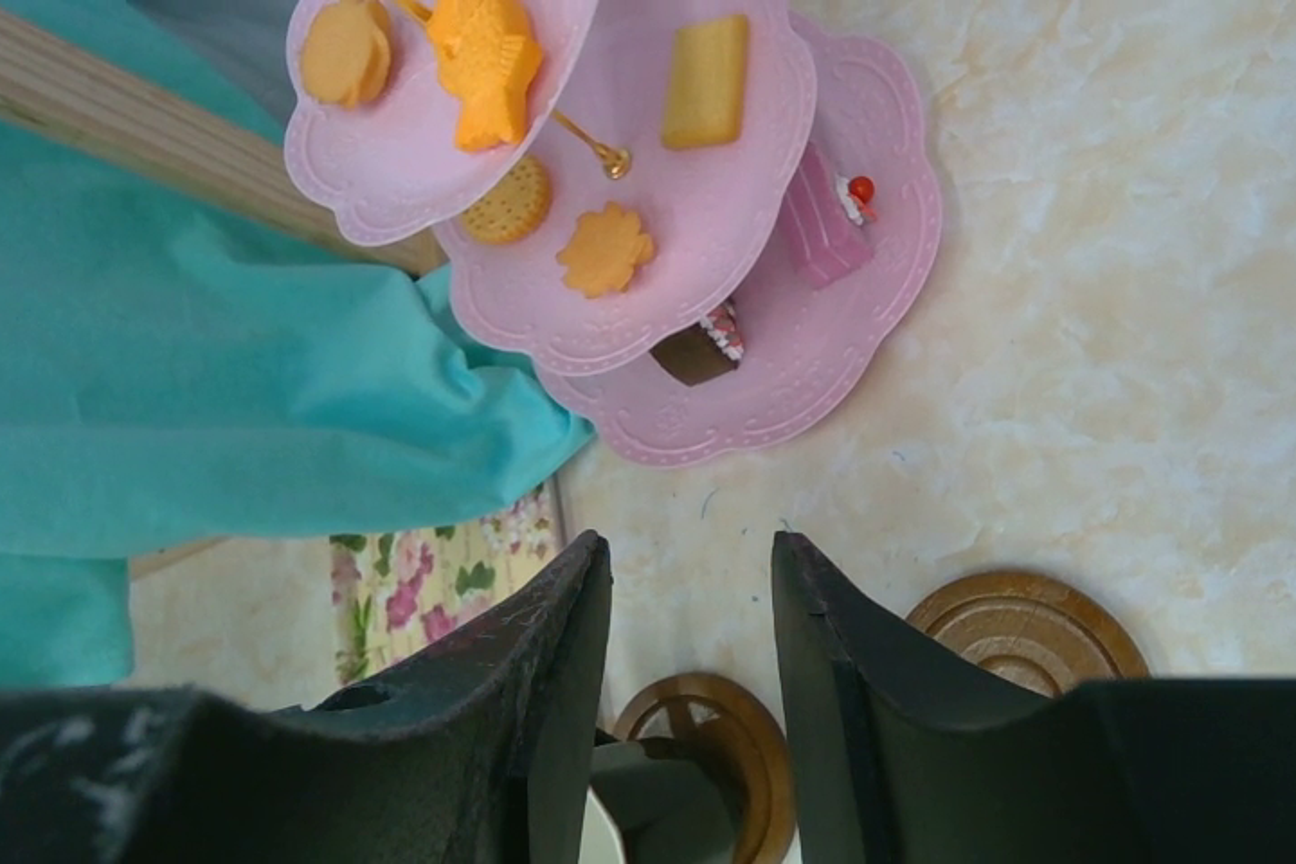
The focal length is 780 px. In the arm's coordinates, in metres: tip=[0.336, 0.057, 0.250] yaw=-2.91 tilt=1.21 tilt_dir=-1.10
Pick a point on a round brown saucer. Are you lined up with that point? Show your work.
Round brown saucer: pixel (1008, 616)
Going straight down, the gripper lands at: (979, 603)
Offset right in the picture ≈ 0.012 m
Offset up in the picture ≈ -0.005 m
Picture right, in the arm's axes = (cos(yaw), sin(yaw)) = (cos(-2.91), sin(-2.91)) = (-0.973, -0.230)
Picture up, in the arm's axes = (-sin(yaw), cos(yaw)) = (0.230, -0.973)
Move = offset right × picture right + offset up × picture up = 0.012 × (-0.973, -0.230) + (-0.005) × (0.230, -0.973) = (-0.013, 0.002) m
New position = tip + move = (0.336, 0.057) + (-0.013, 0.002) = (0.323, 0.059) m
Length of the move = √((-0.013)² + 0.002²) = 0.013 m
Lined up (within 0.02 m)? 0.013 < 0.02, so yes
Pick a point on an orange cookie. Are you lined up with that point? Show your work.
Orange cookie: pixel (611, 247)
Going straight down, the gripper lands at: (979, 603)
Offset right in the picture ≈ -0.113 m
Offset up in the picture ≈ 0.148 m
Picture right, in the arm's axes = (cos(yaw), sin(yaw)) = (cos(-2.91), sin(-2.91)) = (-0.973, -0.230)
Picture up, in the arm's axes = (-sin(yaw), cos(yaw)) = (0.230, -0.973)
Move = offset right × picture right + offset up × picture up = -0.113 × (-0.973, -0.230) + 0.148 × (0.230, -0.973) = (0.144, -0.118) m
New position = tip + move = (0.336, 0.057) + (0.144, -0.118) = (0.480, -0.061) m
Length of the move = √(0.144² + (-0.118)²) = 0.186 m
Lined up (within 0.02 m)? 0.186 ≥ 0.02, so no
